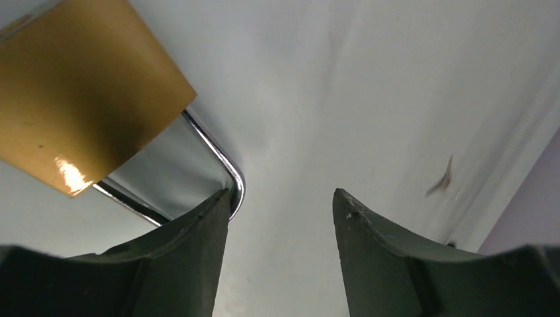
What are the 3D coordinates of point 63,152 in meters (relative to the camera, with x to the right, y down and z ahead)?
(-0.069, -0.002, 0.088)

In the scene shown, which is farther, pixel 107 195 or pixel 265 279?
pixel 265 279

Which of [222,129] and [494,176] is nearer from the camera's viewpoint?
[222,129]

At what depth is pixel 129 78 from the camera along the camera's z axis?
9.0 cm

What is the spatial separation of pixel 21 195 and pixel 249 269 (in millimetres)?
131

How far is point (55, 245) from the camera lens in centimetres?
11.1

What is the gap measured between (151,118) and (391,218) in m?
0.260

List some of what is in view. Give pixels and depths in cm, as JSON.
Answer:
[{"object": "brass padlock", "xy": [79, 98], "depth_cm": 8.5}]

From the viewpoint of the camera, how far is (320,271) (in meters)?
0.253

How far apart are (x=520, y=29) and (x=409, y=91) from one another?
6.60 inches

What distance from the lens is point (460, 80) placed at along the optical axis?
9.66 inches

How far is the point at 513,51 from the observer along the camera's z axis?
283mm

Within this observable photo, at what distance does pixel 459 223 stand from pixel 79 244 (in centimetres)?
51.9

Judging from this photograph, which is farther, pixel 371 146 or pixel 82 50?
pixel 371 146

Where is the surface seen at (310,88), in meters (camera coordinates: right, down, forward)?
(0.015, -0.038, 0.151)

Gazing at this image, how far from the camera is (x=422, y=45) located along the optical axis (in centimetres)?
19.2

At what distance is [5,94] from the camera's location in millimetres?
75

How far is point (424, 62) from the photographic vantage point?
0.663 feet
